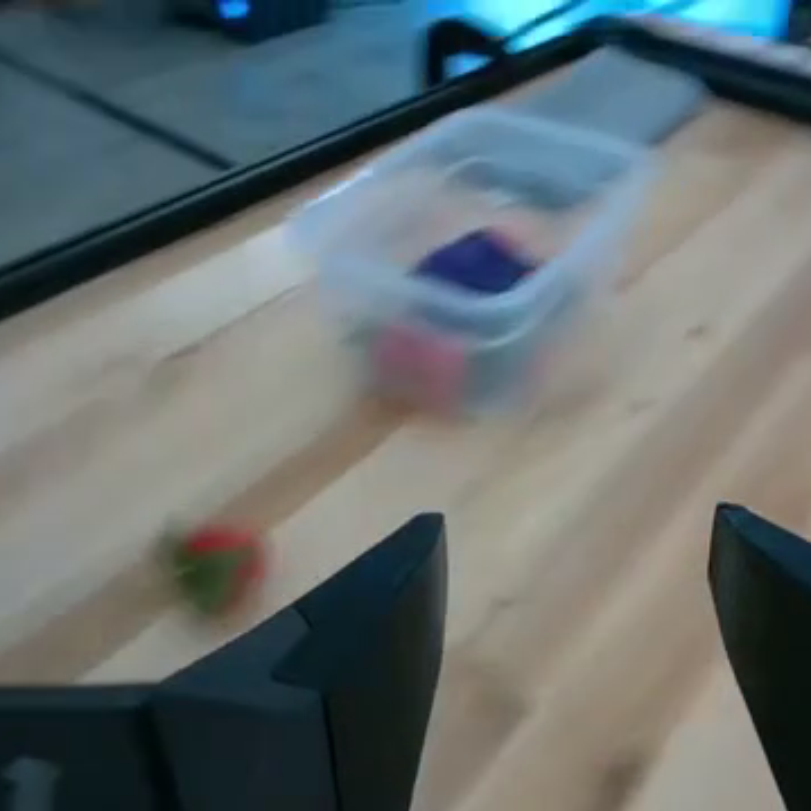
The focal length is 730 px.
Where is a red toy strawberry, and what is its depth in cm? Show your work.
Position in the image: (215, 552)
Opposite edges: (174, 577), (263, 559)
Span in pixels = √((263 - 174)² + (577 - 559)²) = 91 px
True span ≈ 3.2 cm
Distance from the camera = focal length · true span / span in pixels = 730 · 3.2 / 91 = 25.7 cm
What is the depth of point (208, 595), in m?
0.274
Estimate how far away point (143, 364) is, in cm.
38.0
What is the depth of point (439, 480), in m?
0.333
